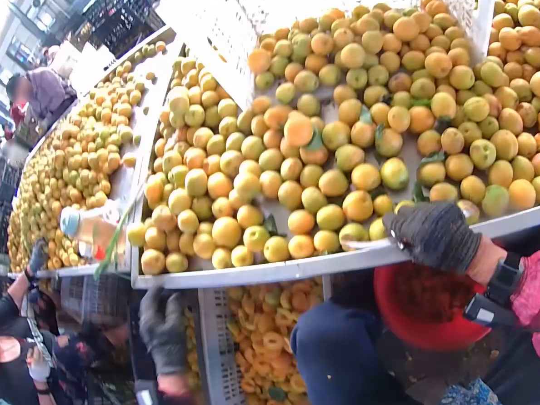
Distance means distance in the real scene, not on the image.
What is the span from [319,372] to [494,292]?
258 mm

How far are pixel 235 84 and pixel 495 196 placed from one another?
528mm

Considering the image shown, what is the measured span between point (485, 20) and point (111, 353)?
155.6cm

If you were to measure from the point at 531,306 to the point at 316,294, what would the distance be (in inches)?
18.45

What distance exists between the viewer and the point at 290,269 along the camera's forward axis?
41.7cm

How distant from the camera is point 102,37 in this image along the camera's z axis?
1825mm

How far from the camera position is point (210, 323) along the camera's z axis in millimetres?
695

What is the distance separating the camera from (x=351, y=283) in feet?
1.800

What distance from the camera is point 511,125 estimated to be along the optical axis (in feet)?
1.050

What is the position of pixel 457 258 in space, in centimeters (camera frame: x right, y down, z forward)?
(22.0, 7.1, 27.5)

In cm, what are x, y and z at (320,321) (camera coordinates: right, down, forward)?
(6.4, 16.5, 35.9)

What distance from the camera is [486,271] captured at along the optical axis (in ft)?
0.844

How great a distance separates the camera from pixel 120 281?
125.7 cm

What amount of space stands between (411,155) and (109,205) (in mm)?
804

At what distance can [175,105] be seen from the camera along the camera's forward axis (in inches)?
23.92

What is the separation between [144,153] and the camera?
70.5cm

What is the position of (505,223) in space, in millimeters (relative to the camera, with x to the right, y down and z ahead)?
(304, 32, 271)
